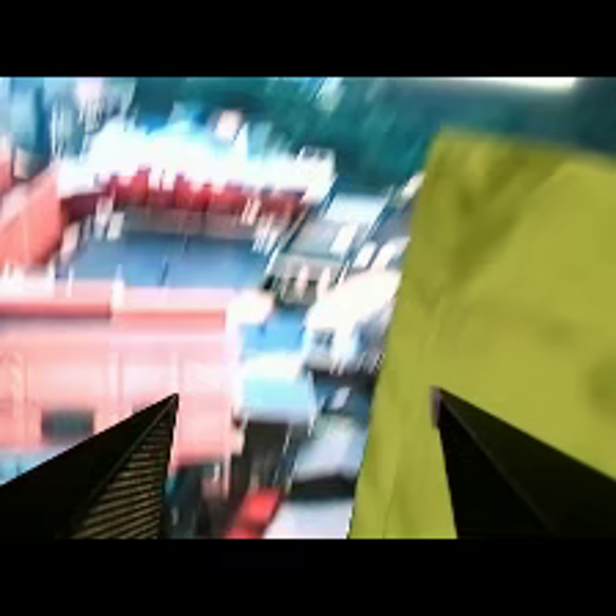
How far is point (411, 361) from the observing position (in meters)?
0.333

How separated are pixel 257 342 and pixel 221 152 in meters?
0.091

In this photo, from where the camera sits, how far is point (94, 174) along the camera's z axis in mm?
299

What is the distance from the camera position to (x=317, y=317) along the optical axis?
324mm

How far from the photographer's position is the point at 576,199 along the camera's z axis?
1.023 ft

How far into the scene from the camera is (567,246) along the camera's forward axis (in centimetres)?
31.5

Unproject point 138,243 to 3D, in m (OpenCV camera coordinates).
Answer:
(-0.069, -0.035, 0.306)

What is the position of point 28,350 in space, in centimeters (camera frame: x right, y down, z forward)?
(-12.1, 1.5, 30.8)

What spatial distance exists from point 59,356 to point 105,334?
24mm

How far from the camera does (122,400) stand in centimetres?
31.8

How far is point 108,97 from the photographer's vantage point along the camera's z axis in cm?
29.5

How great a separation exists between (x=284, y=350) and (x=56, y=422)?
0.114 meters

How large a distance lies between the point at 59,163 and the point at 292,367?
0.472ft

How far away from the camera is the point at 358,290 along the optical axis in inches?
12.78

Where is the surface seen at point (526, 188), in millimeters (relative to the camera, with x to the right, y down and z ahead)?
(115, -63, 318)

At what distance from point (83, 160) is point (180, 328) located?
0.288 ft

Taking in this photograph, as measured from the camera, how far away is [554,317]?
32.0 cm

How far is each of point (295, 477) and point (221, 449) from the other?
1.61 inches
